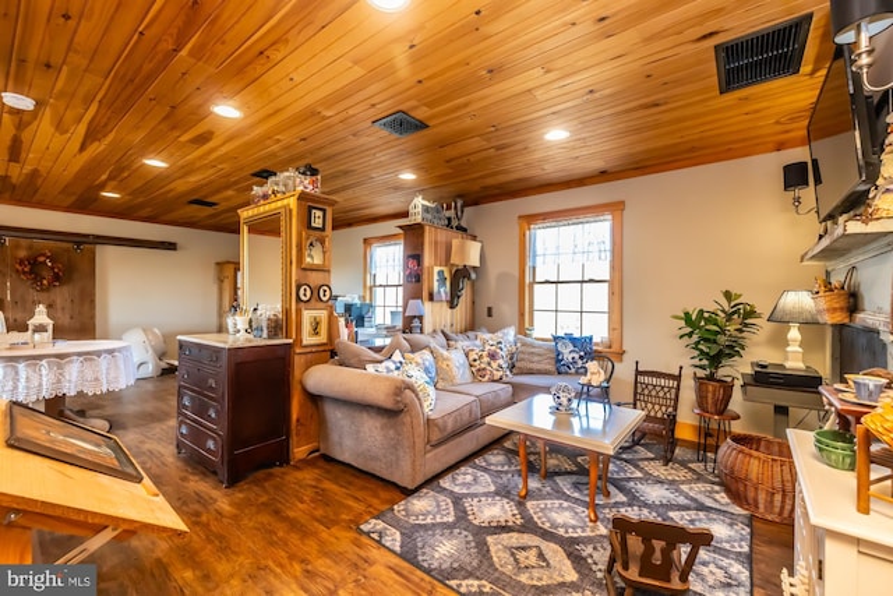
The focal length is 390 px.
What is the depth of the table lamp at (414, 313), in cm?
432.4
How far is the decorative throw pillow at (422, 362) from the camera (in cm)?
327.5
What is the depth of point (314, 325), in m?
3.131
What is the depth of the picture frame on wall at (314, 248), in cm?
311.5
